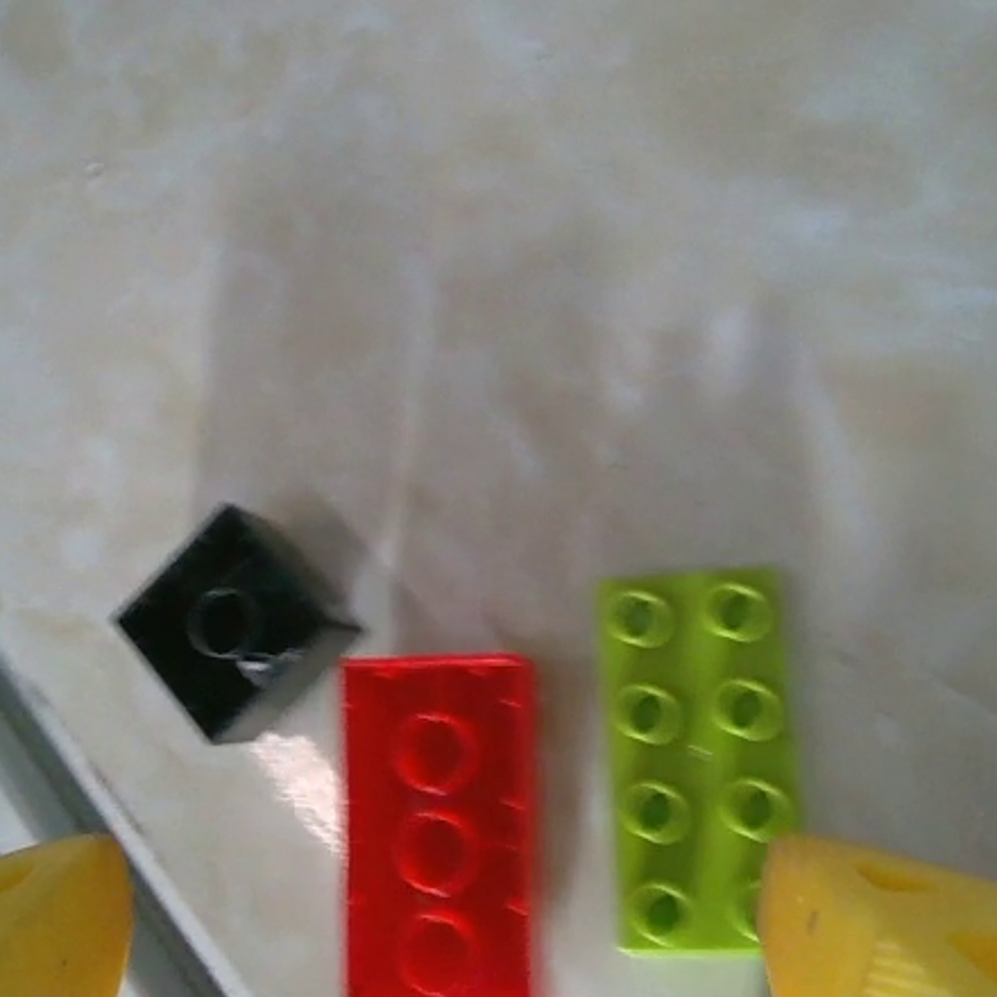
Question: If this photo were rotated 90 degrees counterclockwise, would the lime green studded plastic brick at (694, 687) be above or below the small black studded brick at (236, 624)?
Answer: above

Question: After a left-right flip of the image, is the lime green studded plastic brick at (694, 687) to the left or right of the small black studded brick at (236, 624)?
Answer: left

